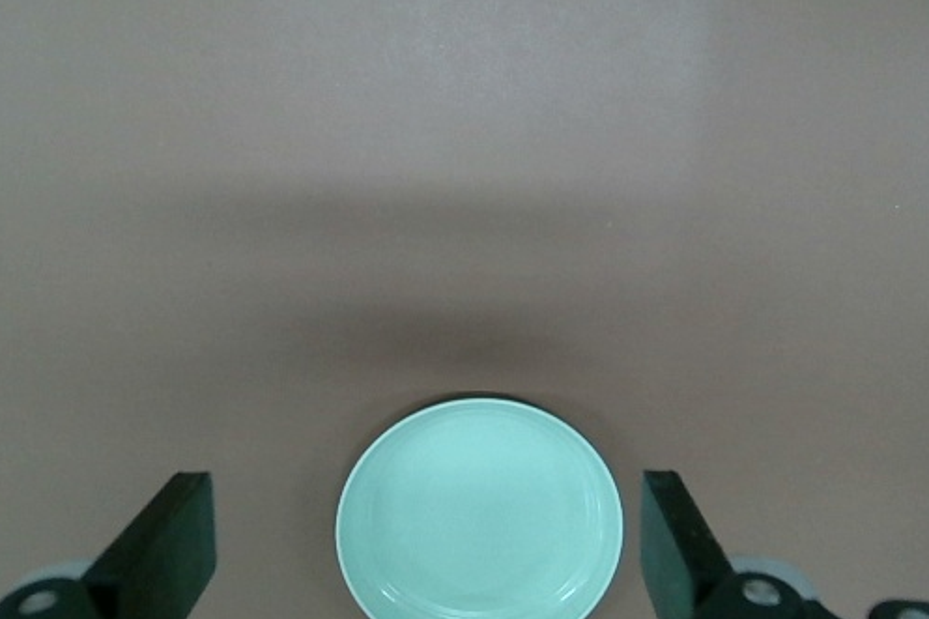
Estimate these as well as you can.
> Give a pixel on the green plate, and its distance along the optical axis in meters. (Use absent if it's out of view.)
(477, 520), 0.517 m
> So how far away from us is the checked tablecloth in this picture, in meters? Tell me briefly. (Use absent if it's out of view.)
absent
